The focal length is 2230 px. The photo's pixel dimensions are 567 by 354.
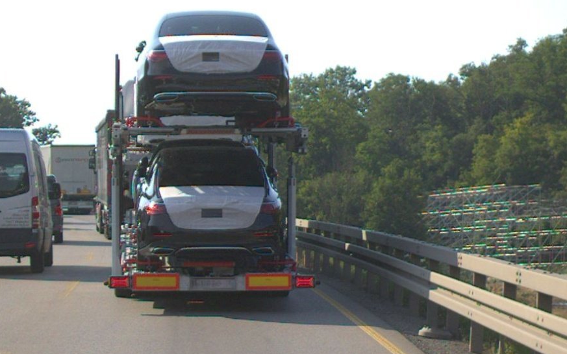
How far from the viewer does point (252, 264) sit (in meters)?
28.5

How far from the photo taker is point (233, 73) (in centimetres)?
2676

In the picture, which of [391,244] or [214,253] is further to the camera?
[391,244]

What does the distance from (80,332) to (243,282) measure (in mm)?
3436

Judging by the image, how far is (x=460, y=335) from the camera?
2395cm

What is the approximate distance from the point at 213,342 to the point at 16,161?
17548 millimetres

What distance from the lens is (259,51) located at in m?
26.8

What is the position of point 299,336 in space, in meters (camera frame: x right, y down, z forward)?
(0.17, 1.66, 23.32)

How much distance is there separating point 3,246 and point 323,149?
39.7 ft

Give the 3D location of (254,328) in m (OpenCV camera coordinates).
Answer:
(-0.32, 1.65, 24.34)

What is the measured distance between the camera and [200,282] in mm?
26885

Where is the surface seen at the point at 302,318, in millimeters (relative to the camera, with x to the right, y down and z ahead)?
(223, 1673, 26430)

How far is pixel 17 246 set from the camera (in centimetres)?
3918

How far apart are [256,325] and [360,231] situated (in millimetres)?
15534

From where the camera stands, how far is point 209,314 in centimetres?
2670

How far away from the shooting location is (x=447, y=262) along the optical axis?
2639 cm

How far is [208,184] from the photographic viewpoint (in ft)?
89.0

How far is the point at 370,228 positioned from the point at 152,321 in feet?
40.8

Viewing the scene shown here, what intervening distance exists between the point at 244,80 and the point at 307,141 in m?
4.02
